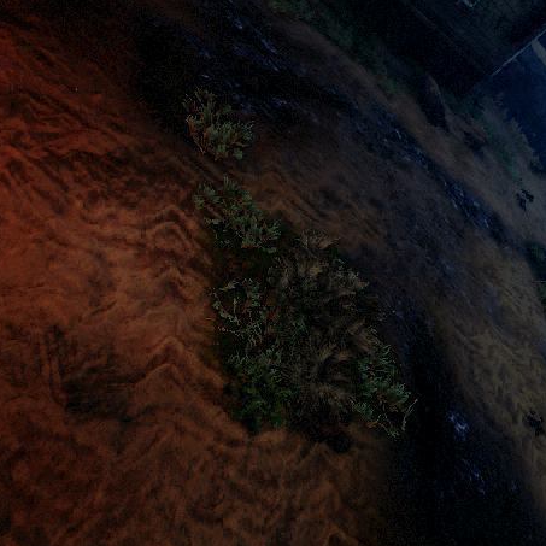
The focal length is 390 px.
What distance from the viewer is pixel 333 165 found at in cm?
635

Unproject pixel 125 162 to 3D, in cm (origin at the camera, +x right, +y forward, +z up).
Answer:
(-142, 368, 104)

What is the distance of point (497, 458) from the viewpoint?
496cm

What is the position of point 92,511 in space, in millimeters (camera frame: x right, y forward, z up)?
(-1069, 2080, -1410)

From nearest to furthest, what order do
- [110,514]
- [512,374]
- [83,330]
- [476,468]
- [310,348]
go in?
[110,514] → [83,330] → [310,348] → [476,468] → [512,374]

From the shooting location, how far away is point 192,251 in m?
3.59

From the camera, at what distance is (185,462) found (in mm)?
2569

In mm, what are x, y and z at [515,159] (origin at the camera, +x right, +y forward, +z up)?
(9323, 16295, 4299)

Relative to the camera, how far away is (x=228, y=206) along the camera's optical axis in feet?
13.9

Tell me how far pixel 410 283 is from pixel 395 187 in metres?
2.44

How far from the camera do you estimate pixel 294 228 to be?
4.77 meters

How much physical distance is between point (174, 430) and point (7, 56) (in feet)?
11.7

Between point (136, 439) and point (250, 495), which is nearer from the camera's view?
point (136, 439)

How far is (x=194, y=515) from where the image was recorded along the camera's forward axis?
2441 mm

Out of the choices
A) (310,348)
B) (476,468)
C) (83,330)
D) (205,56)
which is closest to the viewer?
(83,330)

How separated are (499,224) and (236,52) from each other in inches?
315

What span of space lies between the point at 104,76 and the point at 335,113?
14.8ft

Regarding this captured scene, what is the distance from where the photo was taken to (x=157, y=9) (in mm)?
5419

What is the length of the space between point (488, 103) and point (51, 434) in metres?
21.8

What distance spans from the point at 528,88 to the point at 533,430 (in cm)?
1929

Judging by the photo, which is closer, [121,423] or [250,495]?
[121,423]

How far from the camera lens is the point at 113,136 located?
12.3 feet

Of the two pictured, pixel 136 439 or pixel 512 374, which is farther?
pixel 512 374
